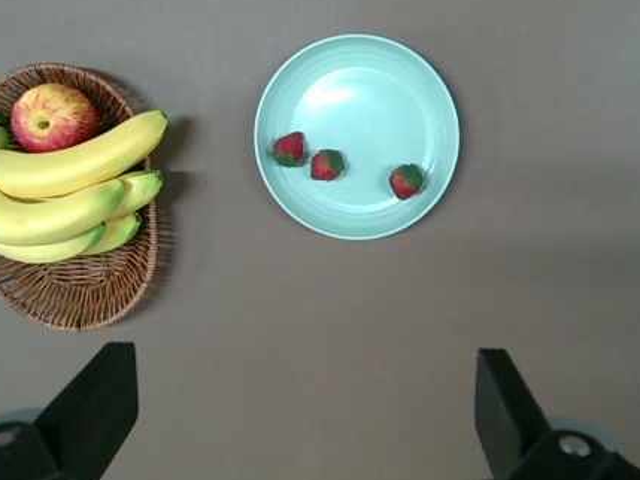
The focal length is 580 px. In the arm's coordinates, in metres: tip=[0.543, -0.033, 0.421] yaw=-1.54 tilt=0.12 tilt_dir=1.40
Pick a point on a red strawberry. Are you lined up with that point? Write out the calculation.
Red strawberry: pixel (406, 179)
Where the gripper would land: (381, 197)
Gap right in the picture ≈ 0.025 m
Gap up in the picture ≈ 0.020 m
Picture right, in the arm's axes = (cos(yaw), sin(yaw)) = (cos(-1.54), sin(-1.54)) = (0.031, -1.000)
Picture up, in the arm's axes = (-sin(yaw), cos(yaw)) = (1.000, 0.031)
Move = gap right × picture right + gap up × picture up = 0.025 × (0.031, -1.000) + 0.020 × (1.000, 0.031) = (0.021, -0.024) m
New position = tip + move = (0.543, -0.033) + (0.021, -0.024) = (0.564, -0.057) m
Distance to move = √(0.021² + (-0.024)²) = 0.032 m
Lined up (within 0.02 m)? 0.032 ≥ 0.02, so no
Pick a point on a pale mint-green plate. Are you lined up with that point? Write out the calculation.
Pale mint-green plate: pixel (363, 97)
Where the gripper would land: (381, 197)
Gap right in the picture ≈ -0.017 m
Gap up in the picture ≈ 0.101 m
Picture right, in the arm's axes = (cos(yaw), sin(yaw)) = (cos(-1.54), sin(-1.54)) = (0.031, -1.000)
Picture up, in the arm's axes = (-sin(yaw), cos(yaw)) = (1.000, 0.031)
Move = gap right × picture right + gap up × picture up = -0.017 × (0.031, -1.000) + 0.101 × (1.000, 0.031) = (0.100, 0.020) m
New position = tip + move = (0.543, -0.033) + (0.100, 0.020) = (0.643, -0.013) m
Distance to move = √(0.100² + 0.020²) = 0.102 m
Lined up (within 0.02 m)? 0.102 ≥ 0.02, so no
